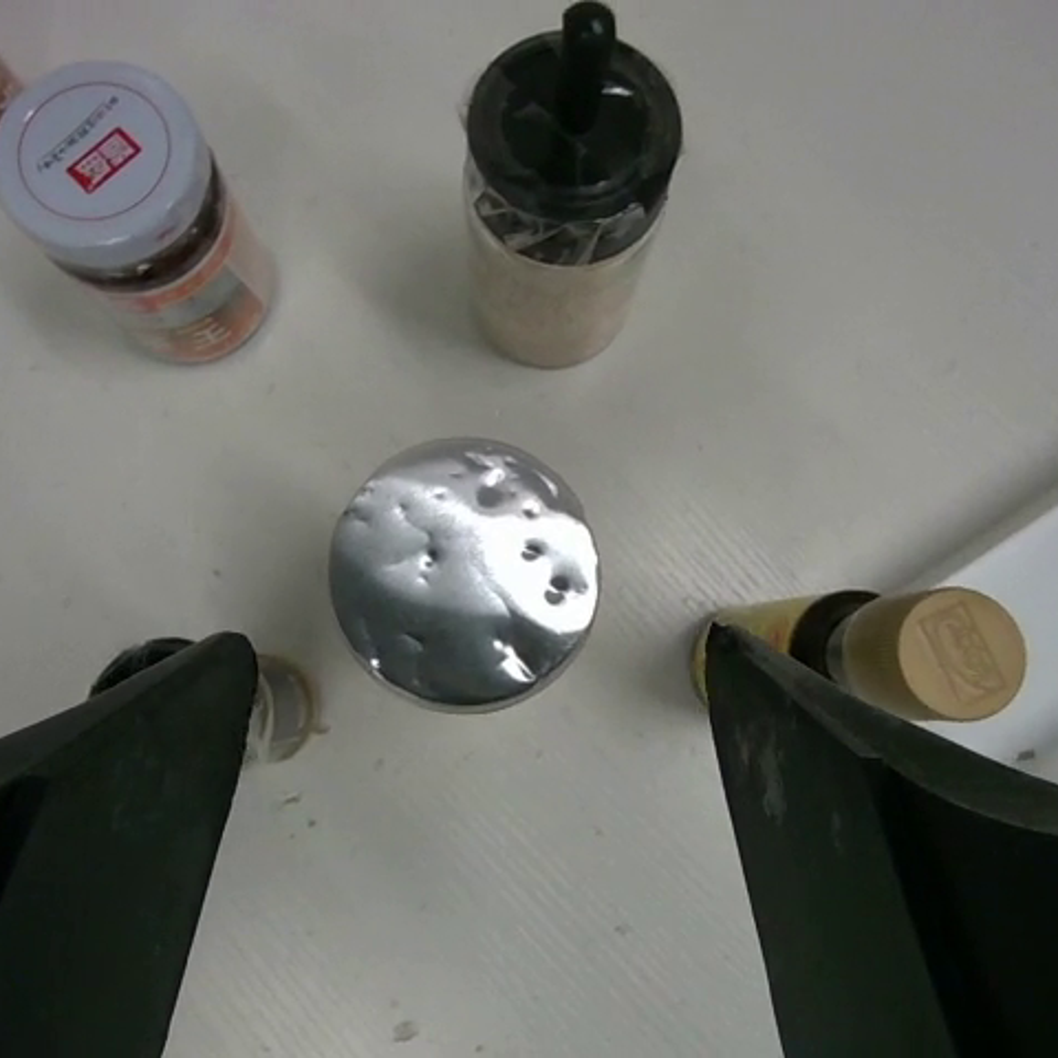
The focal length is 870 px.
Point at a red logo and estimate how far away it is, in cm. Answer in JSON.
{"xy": [111, 155], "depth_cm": 25.1}
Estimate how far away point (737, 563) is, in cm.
33.3
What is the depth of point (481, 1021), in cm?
30.3
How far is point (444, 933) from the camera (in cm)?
30.8
